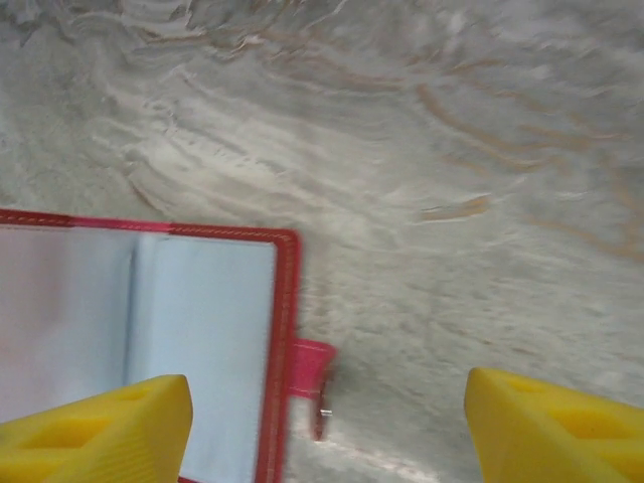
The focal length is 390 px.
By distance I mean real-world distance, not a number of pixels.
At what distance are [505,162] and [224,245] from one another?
0.369 ft

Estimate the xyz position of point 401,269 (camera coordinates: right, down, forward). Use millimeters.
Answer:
(29, 10, 143)

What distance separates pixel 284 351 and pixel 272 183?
0.07 meters

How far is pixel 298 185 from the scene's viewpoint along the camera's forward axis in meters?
0.16

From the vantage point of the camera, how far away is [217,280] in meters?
0.16

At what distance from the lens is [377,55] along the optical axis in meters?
0.15

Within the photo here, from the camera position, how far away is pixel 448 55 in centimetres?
14.7

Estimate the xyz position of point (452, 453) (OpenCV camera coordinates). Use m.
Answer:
(0.043, 0.071, 0.131)

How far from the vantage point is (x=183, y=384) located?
91 mm

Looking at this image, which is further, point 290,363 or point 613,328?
point 290,363

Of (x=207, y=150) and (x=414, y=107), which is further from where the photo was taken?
(x=207, y=150)

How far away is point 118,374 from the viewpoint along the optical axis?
0.17m

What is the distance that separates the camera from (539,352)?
127 millimetres

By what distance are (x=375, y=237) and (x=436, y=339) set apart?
0.04 m

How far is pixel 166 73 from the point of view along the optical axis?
0.18m

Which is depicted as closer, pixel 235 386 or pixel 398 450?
pixel 398 450

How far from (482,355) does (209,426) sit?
0.360ft
